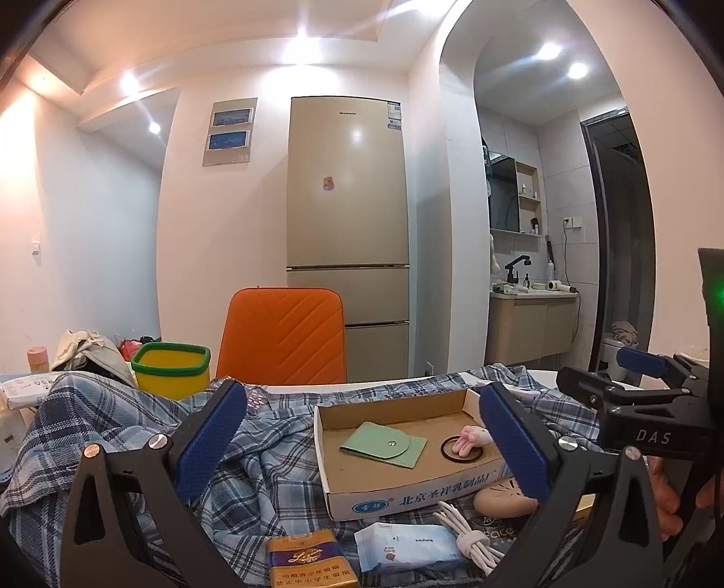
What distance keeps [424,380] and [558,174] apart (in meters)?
2.242

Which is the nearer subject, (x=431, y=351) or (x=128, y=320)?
(x=431, y=351)

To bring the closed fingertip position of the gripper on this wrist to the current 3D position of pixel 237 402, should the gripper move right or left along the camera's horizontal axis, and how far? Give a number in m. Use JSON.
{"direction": "left", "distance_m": 0.049}

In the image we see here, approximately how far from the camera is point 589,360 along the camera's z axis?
4.905ft

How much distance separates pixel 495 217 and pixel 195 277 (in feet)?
6.733

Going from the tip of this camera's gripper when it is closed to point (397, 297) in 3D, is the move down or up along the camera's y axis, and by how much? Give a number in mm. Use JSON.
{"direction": "up", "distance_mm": 54}

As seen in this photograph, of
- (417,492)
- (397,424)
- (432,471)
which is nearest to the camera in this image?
(417,492)

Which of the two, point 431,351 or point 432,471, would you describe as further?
point 431,351

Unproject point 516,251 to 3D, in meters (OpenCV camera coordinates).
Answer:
(1.188, -0.383, 1.860)

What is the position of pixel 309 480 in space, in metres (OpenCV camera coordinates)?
(-0.057, 0.196, 0.257)

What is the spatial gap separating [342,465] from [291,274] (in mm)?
914

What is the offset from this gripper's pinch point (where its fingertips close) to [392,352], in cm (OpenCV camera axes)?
(14.0, 19.0, 108.9)

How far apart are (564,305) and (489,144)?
1320mm

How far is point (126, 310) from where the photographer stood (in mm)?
2271

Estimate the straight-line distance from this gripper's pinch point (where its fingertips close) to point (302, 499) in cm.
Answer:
19.5

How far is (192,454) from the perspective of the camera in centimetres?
6.3

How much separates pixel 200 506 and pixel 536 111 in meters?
2.791

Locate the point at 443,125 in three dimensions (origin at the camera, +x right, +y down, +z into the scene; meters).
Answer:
(0.445, -0.946, 1.227)

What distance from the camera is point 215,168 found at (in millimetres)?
1429

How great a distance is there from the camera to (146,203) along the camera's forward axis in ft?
8.202

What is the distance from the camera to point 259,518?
0.189 m

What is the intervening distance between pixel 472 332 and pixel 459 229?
21.04 inches

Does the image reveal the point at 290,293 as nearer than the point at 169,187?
Yes

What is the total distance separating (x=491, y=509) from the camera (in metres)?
0.167

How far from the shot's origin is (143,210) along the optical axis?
247.4cm

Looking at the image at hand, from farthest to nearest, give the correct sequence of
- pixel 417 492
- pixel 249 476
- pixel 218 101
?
pixel 218 101
pixel 249 476
pixel 417 492

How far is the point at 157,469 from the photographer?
0.049 meters
